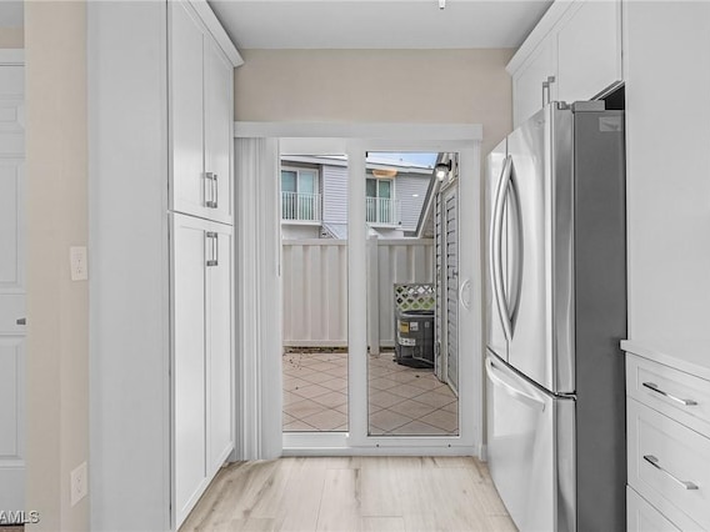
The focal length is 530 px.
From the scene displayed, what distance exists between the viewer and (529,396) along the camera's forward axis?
6.71ft

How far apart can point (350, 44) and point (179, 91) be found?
1311 millimetres

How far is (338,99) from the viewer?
3181 mm

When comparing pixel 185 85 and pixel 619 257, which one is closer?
pixel 619 257

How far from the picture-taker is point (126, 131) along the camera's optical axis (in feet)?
6.70

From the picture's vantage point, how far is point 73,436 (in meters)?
1.92

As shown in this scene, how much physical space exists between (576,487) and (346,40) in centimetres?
256

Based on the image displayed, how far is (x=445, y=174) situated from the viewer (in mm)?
3272

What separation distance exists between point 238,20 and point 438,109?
124cm

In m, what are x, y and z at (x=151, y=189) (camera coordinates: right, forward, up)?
(-0.80, 2.06, 0.30)

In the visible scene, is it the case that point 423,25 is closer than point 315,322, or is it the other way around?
point 423,25

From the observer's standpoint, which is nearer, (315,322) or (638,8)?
(638,8)

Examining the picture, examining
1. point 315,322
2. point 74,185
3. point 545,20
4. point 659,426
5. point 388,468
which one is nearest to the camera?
point 659,426

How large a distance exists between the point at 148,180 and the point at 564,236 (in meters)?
1.57

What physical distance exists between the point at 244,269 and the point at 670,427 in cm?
229

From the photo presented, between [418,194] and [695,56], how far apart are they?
168 cm

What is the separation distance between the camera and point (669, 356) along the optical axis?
5.07 feet

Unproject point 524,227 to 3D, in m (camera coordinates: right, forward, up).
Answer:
(0.67, 2.08, 0.15)

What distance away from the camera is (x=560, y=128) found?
72.7 inches

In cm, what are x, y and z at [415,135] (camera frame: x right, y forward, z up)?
(36, 316, 78)

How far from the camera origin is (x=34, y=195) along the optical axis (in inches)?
71.3

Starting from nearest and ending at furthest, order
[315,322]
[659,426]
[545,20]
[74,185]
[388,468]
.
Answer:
[659,426]
[74,185]
[545,20]
[388,468]
[315,322]

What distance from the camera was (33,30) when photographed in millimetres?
1788
